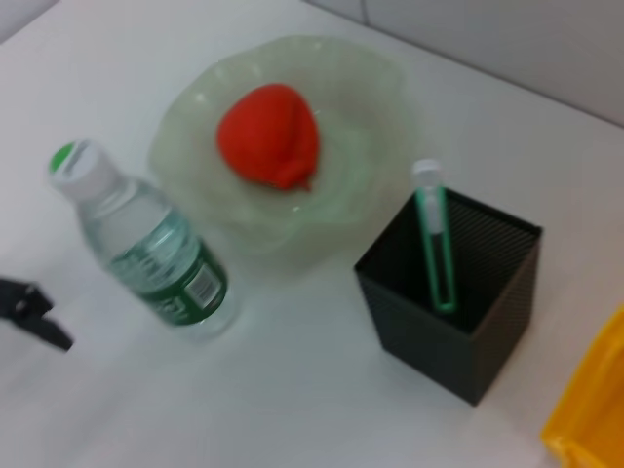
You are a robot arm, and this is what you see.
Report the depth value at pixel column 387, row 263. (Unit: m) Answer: 0.336 m
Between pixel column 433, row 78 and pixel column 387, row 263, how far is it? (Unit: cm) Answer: 25.2 cm
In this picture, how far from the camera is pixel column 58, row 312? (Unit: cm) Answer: 47.7 cm
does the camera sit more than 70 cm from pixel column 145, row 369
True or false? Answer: false
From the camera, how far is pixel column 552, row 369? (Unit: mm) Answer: 364 mm
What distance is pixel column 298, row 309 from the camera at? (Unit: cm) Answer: 42.8 cm
